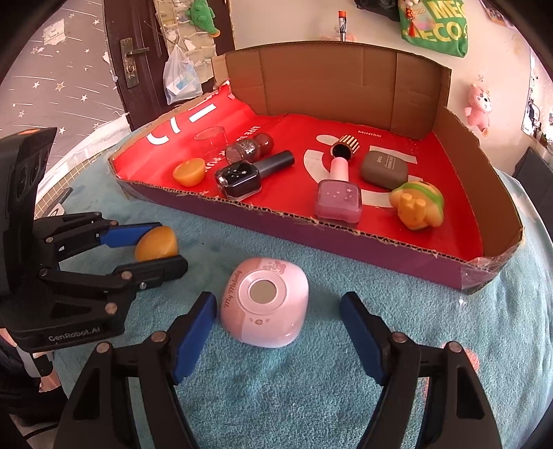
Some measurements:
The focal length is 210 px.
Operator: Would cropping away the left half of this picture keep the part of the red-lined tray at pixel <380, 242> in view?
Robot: yes
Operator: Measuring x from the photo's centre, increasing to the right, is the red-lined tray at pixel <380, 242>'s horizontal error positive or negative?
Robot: positive
